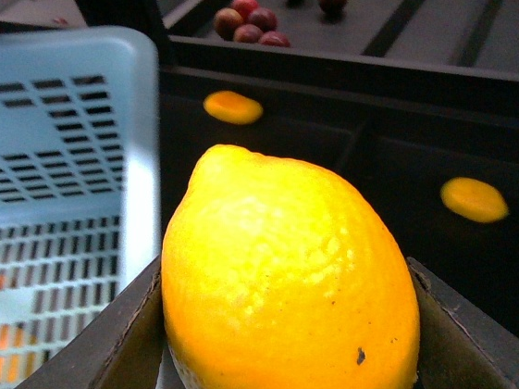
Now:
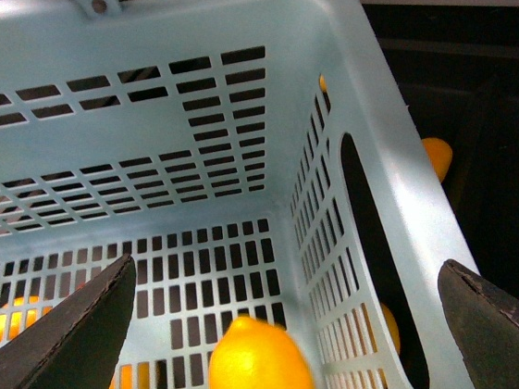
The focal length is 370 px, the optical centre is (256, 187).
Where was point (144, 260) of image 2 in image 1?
[23, 243]
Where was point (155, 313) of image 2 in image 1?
[26, 285]
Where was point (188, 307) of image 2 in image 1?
[54, 281]
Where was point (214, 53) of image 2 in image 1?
[64, 77]
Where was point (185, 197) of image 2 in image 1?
[64, 192]
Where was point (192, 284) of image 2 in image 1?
[60, 263]
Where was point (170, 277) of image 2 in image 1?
[45, 256]
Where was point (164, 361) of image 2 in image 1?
[23, 323]
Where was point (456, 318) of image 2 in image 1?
on the gripper
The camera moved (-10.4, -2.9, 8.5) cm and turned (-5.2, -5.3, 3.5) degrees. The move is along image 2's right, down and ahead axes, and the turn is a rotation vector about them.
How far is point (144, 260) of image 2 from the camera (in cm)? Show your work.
Same point in image 1: (23, 243)
Lens distortion: small
Corrected for the turn = (23, 243) rotated by (5.2, 5.3, -3.5) degrees = (73, 219)
Disparity in x = 73 - 144 = -71 px
Pixels from centre = 73 - 256 = -183 px
Depth = (focal length × move right - pixels from centre × move ahead) / disparity = (370 × (-10.4) - (-183) × 8.5) / (-71) = (-3848 - (-1555.5)) / (-71) = -2292.5 / (-71) = 32.3 cm
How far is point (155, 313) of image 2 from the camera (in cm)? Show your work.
Same point in image 1: (26, 285)
Lens distortion: small
Corrected for the turn = (26, 285) rotated by (5.2, 5.3, -3.5) degrees = (80, 258)
Disparity in x = 80 - 155 = -75 px
Pixels from centre = 80 - 256 = -176 px
Depth = (focal length × move right - pixels from centre × move ahead) / disparity = (370 × (-10.4) - (-176) × 8.5) / (-75) = (-3848 - (-1496)) / (-75) = -2352 / (-75) = 31.4 cm
